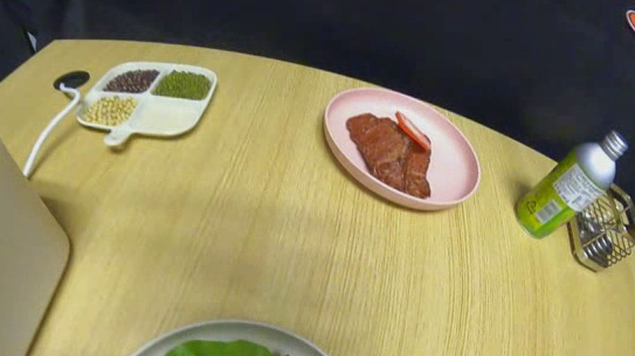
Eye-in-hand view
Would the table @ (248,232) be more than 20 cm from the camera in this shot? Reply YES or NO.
YES
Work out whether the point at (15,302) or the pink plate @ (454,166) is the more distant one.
pink plate @ (454,166)
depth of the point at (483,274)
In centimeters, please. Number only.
38.2
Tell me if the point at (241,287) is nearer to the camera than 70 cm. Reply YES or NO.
YES
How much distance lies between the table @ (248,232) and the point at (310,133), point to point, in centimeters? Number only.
18.5
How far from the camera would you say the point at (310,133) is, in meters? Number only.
0.475
